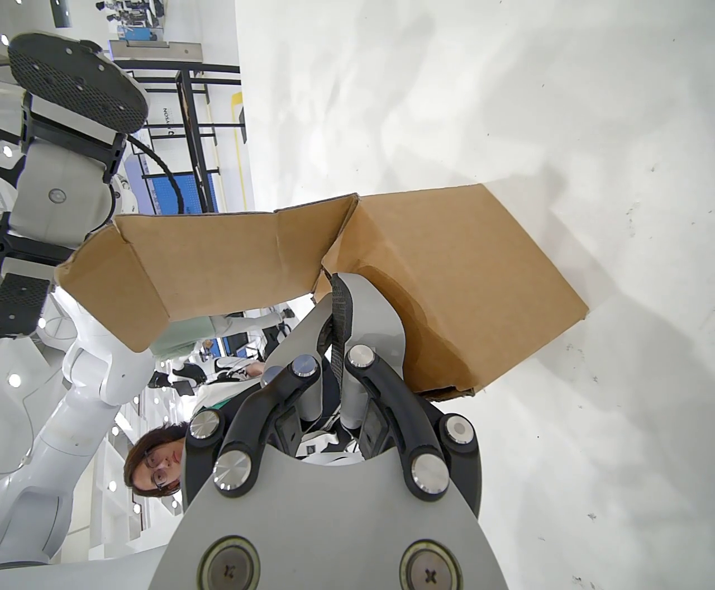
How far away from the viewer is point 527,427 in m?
0.147

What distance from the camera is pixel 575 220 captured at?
10.4 centimetres

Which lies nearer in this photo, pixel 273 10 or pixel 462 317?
pixel 462 317

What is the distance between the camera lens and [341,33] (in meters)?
0.195

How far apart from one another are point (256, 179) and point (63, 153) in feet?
1.240

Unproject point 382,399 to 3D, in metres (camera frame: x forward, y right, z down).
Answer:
(0.076, 0.014, 0.031)

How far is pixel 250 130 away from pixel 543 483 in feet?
1.822

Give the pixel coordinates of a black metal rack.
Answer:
(179,69)

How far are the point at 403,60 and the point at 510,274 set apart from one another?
0.149 m

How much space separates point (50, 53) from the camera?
3.99 inches

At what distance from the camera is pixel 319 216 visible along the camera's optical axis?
12.8 cm

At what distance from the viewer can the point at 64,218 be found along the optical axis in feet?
0.515

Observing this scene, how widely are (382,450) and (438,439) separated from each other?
17 mm

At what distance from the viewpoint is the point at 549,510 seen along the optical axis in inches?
5.67

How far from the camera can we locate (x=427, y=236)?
108 mm

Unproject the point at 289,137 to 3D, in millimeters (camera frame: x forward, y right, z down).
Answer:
(329, -54, -193)

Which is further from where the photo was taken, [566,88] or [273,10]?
[273,10]

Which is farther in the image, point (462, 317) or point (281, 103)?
point (281, 103)
